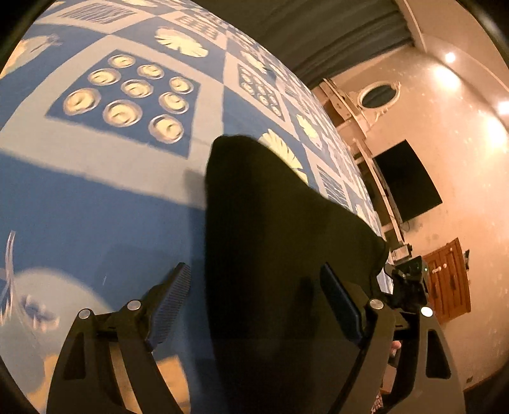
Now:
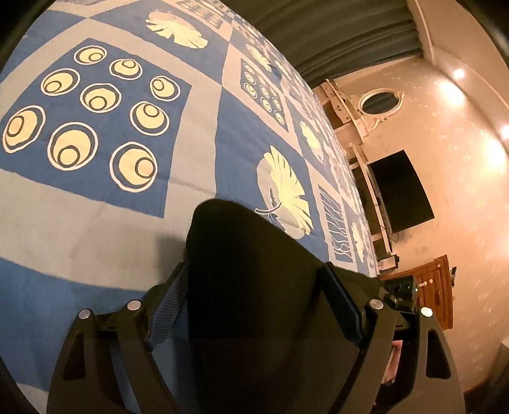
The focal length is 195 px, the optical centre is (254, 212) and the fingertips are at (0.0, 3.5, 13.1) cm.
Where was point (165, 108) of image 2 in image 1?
[183, 97]
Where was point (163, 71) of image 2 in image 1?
[178, 73]
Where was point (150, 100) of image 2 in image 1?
[172, 92]
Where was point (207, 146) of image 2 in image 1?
[217, 122]
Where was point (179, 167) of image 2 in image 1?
[197, 132]
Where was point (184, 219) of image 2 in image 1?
[203, 163]
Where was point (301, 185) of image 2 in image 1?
[299, 161]
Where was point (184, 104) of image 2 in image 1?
[197, 96]
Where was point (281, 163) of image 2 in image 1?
[279, 142]
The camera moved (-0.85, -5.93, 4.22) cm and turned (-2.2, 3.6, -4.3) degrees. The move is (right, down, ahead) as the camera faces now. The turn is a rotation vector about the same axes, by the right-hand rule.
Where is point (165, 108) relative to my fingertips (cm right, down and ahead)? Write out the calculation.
Match in image 1: (183, 97)
Lens distortion: too large to triangulate
Depth ≈ 13.7 cm
Right of the camera ≈ -7.7 cm
Down from the camera ≈ -8.9 cm
From the fingertips = (right, down, depth) - fingertips = (-7.7, -8.9, 13.7) - (0.0, 3.5, 13.1) = (-7.7, -12.4, 0.6) cm
Would closing now pinch that exact spot? no
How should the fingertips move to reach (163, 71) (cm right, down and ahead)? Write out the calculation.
Match in image 1: (178, 73)
Lens distortion: too large to triangulate
Depth ≈ 14.8 cm
Right of the camera ≈ -9.5 cm
Down from the camera ≈ -14.8 cm
From the fingertips = (right, down, depth) - fingertips = (-9.5, -14.8, 14.8) - (0.0, 3.5, 13.1) = (-9.5, -18.3, 1.7) cm
Would closing now pinch that exact spot? no
